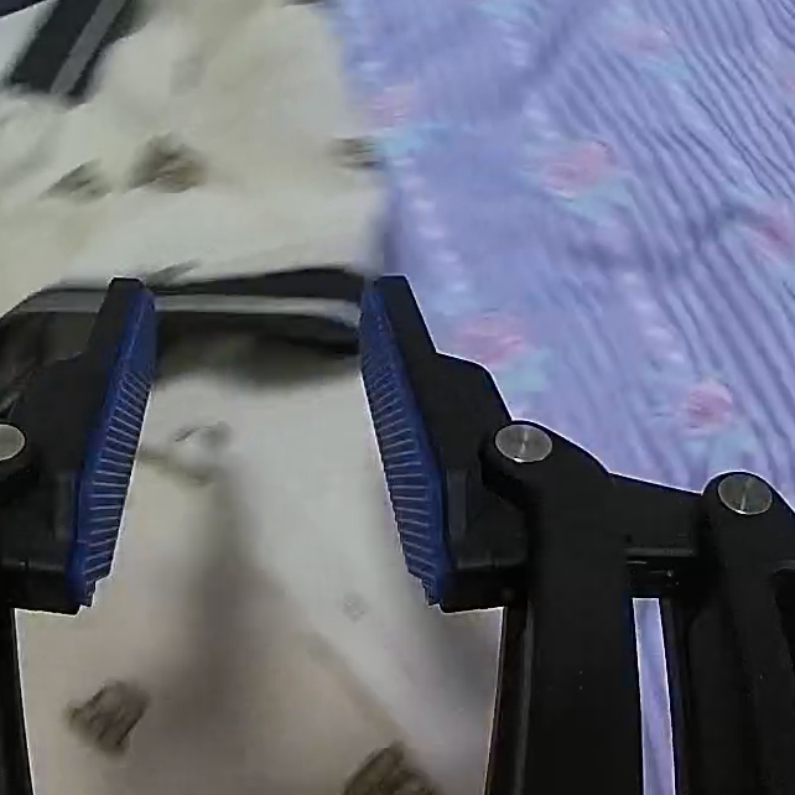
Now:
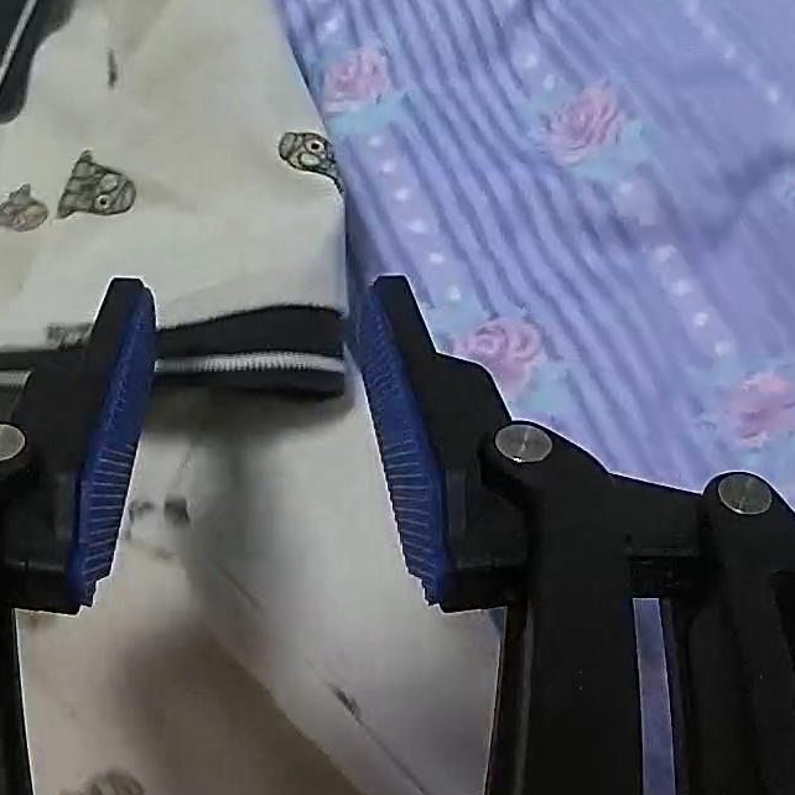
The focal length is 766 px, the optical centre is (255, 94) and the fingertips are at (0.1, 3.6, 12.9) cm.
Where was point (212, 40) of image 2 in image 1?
[279, 58]
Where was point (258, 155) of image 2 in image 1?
[309, 154]
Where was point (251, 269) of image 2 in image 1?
[296, 242]
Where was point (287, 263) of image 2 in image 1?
[329, 239]
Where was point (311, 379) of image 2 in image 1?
[342, 333]
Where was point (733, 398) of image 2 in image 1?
[681, 397]
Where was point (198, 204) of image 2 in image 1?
[251, 191]
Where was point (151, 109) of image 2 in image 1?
[216, 110]
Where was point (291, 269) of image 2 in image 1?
[331, 243]
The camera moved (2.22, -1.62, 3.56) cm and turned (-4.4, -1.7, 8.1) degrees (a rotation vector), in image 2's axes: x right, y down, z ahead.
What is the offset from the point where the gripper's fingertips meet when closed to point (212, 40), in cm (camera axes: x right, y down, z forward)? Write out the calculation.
Same point in image 1: (279, 58)
Lens distortion: small
With the camera's turn undone = (279, 58) rotated by (4.4, 1.7, -8.1) degrees = (292, -6)
Disparity in x = 292 − 212 = 80 px
Pixels from centre = 292 − 255 = 37 px
Depth = (focal length × move right − pixels from centre × move ahead) ÷ disparity = (766 × 2.22 − 37 × 3.56) ÷ 80 = (1700.52 − 131.72) ÷ 80 = 1568.8 ÷ 80 = 19.6 cm
Right of the camera = (x − centre x) × depth ÷ focal length = (212 − 255) × 19.6 ÷ 766 = -1.1 cm
Down from the camera = (y − centre y) × depth ÷ focal length = (40 − 94) × 19.6 ÷ 766 = -1.4 cm
Offset = (right, down, depth) − fingertips = (-1.1, -1.4, 19.6) − (0.1, 3.6, 12.9) = (-1.2, -5.0, 6.7) cm
Between the fingers? no
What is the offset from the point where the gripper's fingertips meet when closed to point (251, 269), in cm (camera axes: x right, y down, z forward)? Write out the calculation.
Same point in image 1: (296, 242)
Lens distortion: small
With the camera's turn undone = (296, 242) rotated by (4.4, 1.7, -8.1) degrees = (334, 173)
Disparity in y = 173 − 269 = -96 px
Pixels from centre = 173 − 94 = 79 px
Depth = (focal length × move down − pixels from centre × move ahead) ÷ disparity = (766 × (-1.62) − 79 × 3.56) ÷ (-96) = (-1240.92 − 281.24) ÷ (-96) = -1522.16 ÷ (-96) = 15.9 cm
Right of the camera = (x − centre x) × depth ÷ focal length = (251 − 255) × 15.9 ÷ 766 = -0.1 cm
Down from the camera = (y − centre y) × depth ÷ focal length = (269 − 94) × 15.9 ÷ 766 = 3.6 cm
Offset = (right, down, depth) − fingertips = (-0.1, 3.6, 15.9) − (0.1, 3.6, 12.9) = (-0.2, 0.0, 3.0) cm
Between the fingers? no
